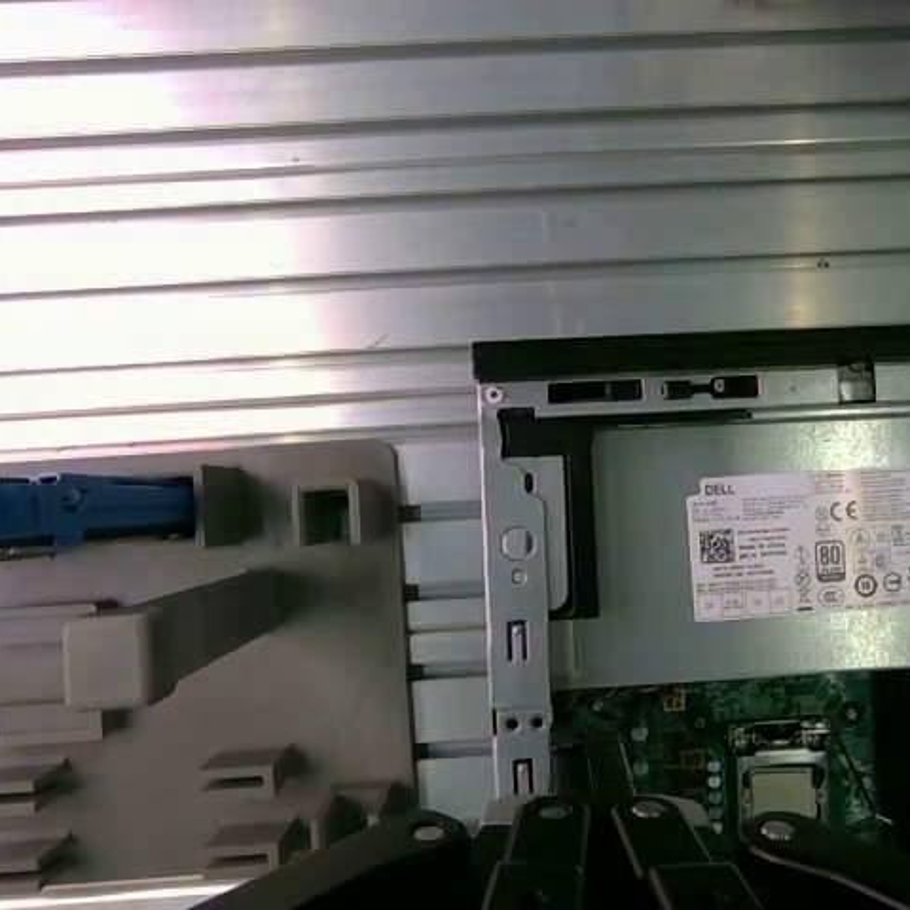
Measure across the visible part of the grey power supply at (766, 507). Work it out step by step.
True size ≈ 7.8 cm
Edge pixels: (761, 412), (777, 673)
Apparent size = √((777 - 761)² + (673 - 412)²) = 261 px
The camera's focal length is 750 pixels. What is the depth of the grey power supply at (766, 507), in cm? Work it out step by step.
Depth = focal length · true size / apparent size = 750 · 7.8 / 261 = 22.4 cm
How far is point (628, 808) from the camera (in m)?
0.12
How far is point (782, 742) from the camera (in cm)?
35.6
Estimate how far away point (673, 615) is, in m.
0.22
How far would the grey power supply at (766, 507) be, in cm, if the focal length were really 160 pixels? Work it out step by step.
Depth = focal length · true size / apparent size = 160 · 7.8 / 261 = 4.8 cm
